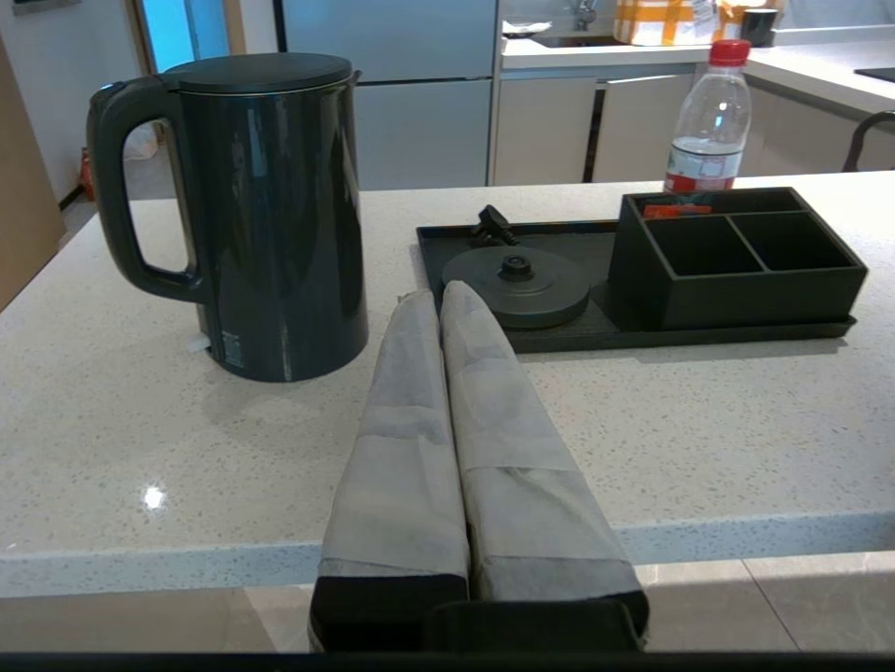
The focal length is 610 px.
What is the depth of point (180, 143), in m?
0.41
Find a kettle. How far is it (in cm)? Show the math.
Pixel: (269, 215)
Edges: (219, 56), (232, 374)
Span in pixels = √((232 − 219)² + (374 − 56)²) = 318 px
True span ≈ 23.8 cm
Distance = focal length × true span ÷ span in pixels = 610 × 23.8 ÷ 318 = 45.7 cm
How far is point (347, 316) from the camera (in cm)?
49.9
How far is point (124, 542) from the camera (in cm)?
37.3
